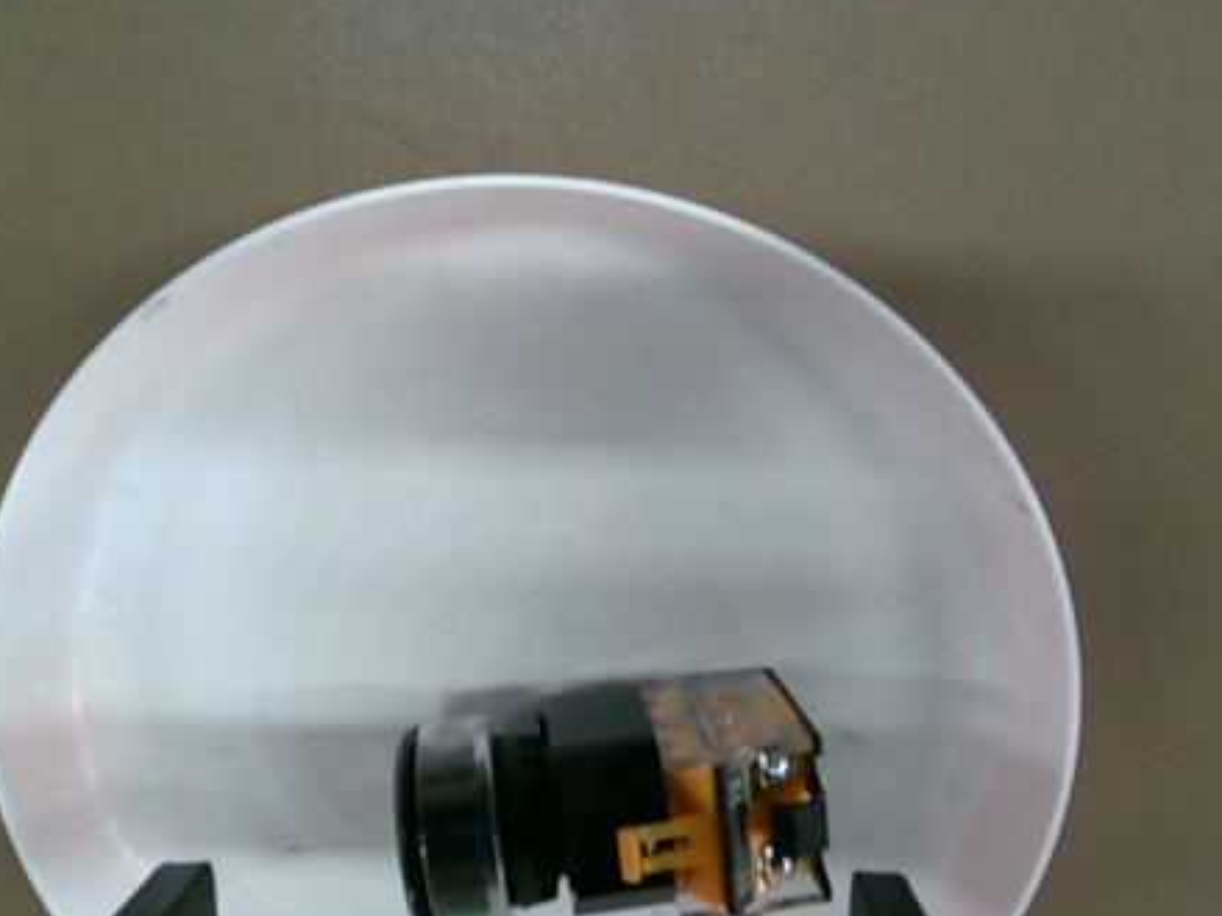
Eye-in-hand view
Tell me if the switch near (x=608, y=831) is wider than 9 cm.
no
What's the distance to the plate near (x=521, y=446) from the camera position?
The depth is 18.4 cm.
Work out how long the switch near (x=608, y=831) is.
Probably 6.6 cm.
